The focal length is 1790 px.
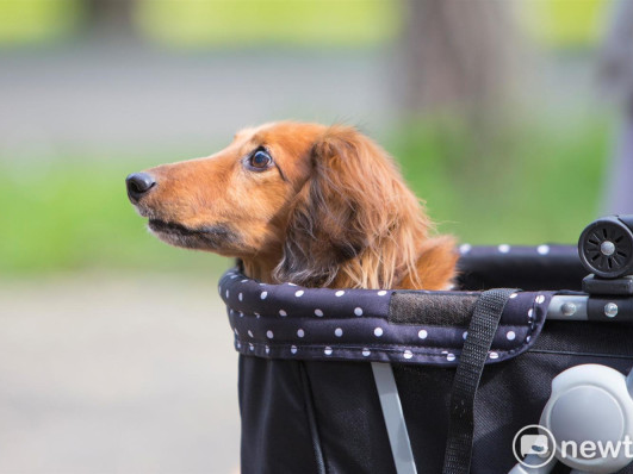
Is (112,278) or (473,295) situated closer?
(473,295)

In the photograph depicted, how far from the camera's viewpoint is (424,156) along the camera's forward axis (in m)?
14.9

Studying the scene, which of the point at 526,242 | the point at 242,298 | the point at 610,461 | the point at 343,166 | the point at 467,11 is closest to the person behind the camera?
the point at 610,461

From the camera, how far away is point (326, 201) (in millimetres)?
4934

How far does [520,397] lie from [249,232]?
181cm

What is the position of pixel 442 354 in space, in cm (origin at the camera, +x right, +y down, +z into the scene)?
(25, 23, 353)

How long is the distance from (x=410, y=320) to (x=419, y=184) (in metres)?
10.6

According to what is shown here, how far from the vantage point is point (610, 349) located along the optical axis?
3.41m

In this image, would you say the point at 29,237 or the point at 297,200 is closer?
the point at 297,200

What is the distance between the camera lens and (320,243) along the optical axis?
15.9 feet

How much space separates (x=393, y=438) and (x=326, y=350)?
23 cm

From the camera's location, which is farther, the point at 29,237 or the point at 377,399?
the point at 29,237

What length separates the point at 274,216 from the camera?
208 inches

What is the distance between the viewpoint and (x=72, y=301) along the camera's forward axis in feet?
39.9

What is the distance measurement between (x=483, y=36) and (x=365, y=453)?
12.4 m

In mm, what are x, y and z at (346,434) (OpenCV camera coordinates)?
(62, 411, 3717)

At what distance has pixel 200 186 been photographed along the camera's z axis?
5.10m

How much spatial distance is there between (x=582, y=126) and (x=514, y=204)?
2.33 m

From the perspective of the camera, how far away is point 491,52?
52.5 ft

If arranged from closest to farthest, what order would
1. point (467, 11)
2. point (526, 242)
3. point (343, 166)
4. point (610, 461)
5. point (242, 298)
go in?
1. point (610, 461)
2. point (242, 298)
3. point (343, 166)
4. point (526, 242)
5. point (467, 11)

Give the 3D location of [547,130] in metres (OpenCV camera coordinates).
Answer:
(2.09, -0.96, 16.13)

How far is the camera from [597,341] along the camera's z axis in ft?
11.2

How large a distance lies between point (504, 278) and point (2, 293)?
24.2 ft
